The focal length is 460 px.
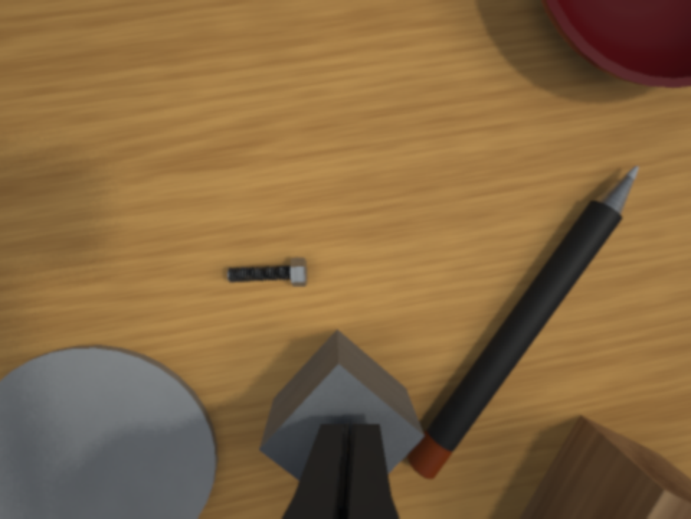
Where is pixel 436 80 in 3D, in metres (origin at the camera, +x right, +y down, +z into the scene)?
(0.033, -0.065, 0.166)

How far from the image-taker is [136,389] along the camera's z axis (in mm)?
175

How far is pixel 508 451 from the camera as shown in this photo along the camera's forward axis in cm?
18.8

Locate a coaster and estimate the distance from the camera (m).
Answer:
(92, 440), 0.178 m

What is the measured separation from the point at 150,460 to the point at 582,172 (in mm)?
197

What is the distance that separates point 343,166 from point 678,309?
0.147 m

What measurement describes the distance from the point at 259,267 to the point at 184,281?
0.029 metres

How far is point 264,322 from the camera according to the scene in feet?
0.582

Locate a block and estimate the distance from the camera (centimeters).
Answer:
(339,398), 14.4 centimeters

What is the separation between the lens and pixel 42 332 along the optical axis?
0.175m

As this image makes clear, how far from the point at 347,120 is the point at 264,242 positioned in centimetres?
5.4

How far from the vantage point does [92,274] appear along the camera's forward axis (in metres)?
0.173

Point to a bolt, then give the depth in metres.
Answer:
(271, 273), 0.168 metres

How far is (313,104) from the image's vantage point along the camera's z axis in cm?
16.6

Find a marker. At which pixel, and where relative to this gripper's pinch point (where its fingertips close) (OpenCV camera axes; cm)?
(520,327), offset (6.3, -3.0, 2.6)

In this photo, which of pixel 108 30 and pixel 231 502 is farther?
pixel 231 502

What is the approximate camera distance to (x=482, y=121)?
169 mm

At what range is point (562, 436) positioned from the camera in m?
0.188

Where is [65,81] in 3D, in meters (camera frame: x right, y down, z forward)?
(-0.095, -0.060, 0.163)
